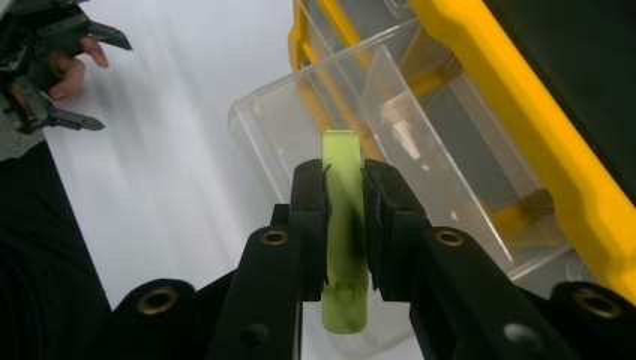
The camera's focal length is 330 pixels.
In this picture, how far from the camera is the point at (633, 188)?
11.2 centimeters.
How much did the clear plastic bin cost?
I can't tell its price from the photo.
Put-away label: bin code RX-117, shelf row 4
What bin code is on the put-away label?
RX-117
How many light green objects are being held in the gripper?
There is one.
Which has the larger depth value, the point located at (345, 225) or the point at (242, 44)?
The point at (242, 44).
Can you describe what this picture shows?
A black gripper holds a light green, elongated object over a clear plastic bin beside a yellow-edged case on a white table, with part of another gripper and someone's fingers at the upper left.
